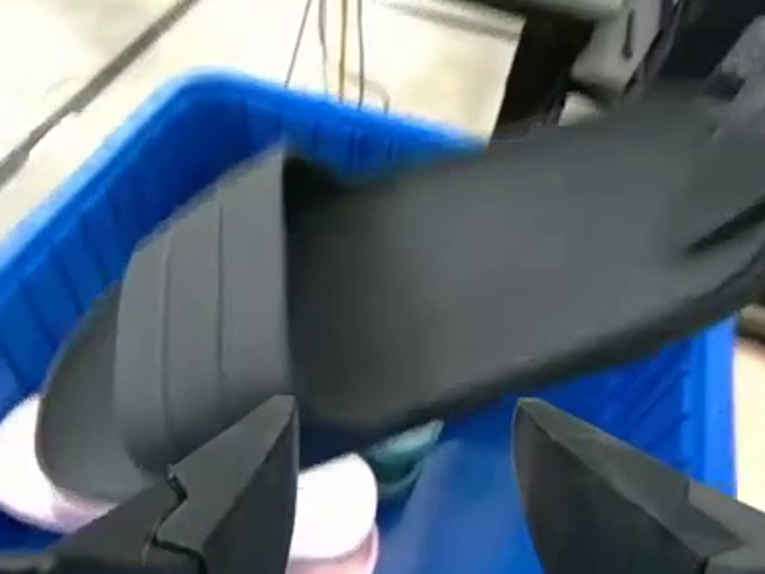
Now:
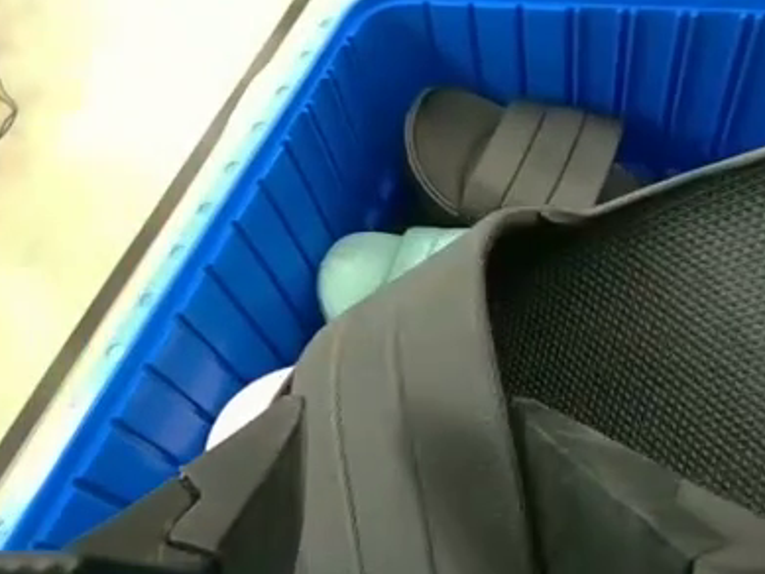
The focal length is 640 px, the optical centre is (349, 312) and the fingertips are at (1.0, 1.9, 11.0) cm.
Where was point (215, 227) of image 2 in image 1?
[33, 245]
